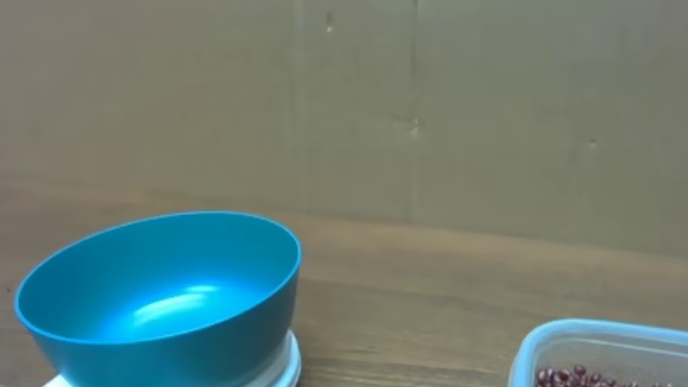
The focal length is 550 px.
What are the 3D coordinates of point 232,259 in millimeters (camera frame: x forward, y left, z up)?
(423, 84, -51)

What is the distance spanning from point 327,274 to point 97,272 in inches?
8.62

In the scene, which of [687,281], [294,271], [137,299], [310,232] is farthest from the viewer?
[310,232]

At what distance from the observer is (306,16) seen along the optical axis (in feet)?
2.068

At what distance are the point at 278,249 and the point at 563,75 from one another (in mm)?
349

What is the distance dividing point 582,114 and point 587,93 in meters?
0.021

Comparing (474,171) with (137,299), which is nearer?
(137,299)

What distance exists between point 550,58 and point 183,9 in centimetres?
42.8

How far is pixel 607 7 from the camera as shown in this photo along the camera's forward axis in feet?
1.689

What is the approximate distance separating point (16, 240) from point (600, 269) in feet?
2.123

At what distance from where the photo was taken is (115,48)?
2.423ft

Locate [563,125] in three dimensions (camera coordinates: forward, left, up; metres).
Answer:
(0.560, -0.229, 0.070)

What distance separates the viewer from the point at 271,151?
0.700 meters

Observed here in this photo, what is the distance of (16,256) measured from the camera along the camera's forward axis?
24.13 inches

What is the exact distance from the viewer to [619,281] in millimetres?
510

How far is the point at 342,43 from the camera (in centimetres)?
62.5

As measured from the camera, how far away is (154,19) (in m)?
0.705

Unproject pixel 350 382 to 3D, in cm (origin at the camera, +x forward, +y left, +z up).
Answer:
(38.9, -0.5, -13.7)

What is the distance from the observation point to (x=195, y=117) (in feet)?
2.385

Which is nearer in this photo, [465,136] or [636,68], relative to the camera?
[636,68]

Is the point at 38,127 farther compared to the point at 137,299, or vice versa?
the point at 38,127

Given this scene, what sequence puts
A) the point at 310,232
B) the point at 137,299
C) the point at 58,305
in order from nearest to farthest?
1. the point at 58,305
2. the point at 137,299
3. the point at 310,232

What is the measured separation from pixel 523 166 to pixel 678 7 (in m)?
0.205
